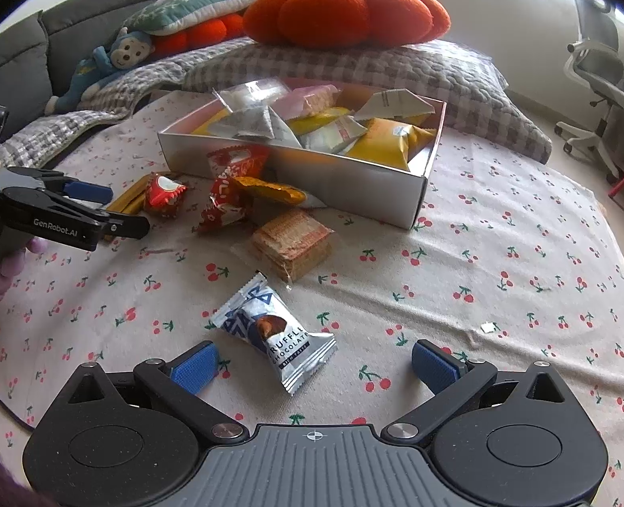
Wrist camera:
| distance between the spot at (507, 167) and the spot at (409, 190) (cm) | 20.0 |
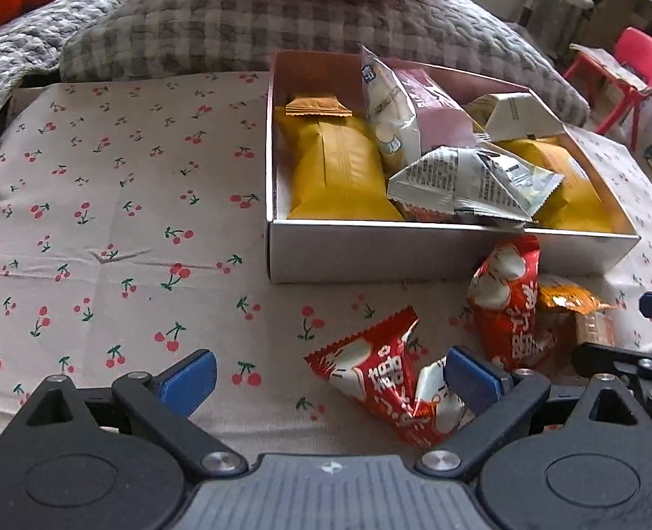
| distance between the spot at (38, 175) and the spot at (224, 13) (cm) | 22.5 |
